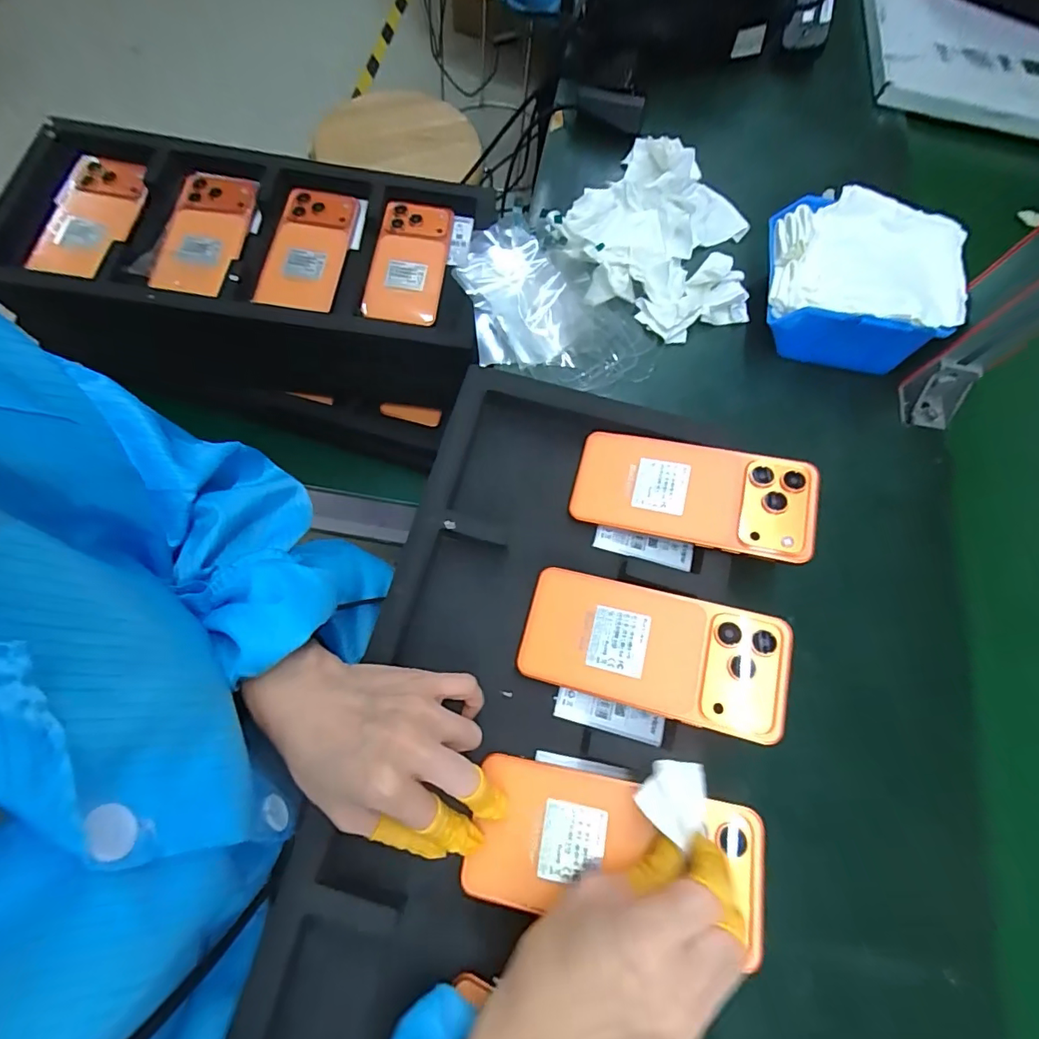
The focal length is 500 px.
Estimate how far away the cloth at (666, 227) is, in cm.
46.7
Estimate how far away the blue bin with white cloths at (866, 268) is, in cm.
43.2
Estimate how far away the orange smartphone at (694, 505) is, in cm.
36.0
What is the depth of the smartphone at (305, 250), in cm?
53.3
